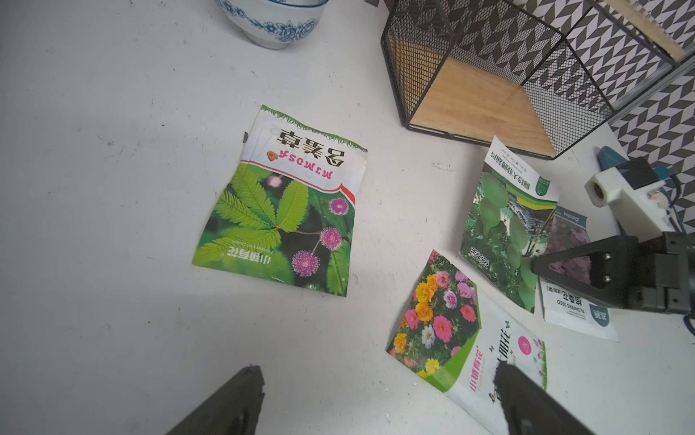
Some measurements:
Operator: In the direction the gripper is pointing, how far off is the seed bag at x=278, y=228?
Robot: 107 mm
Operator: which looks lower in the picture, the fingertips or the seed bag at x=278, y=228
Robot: The fingertips
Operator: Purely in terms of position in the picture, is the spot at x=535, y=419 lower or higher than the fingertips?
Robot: Lower
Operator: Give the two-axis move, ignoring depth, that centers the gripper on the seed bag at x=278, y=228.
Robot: Left: 64 mm / up: 0 mm
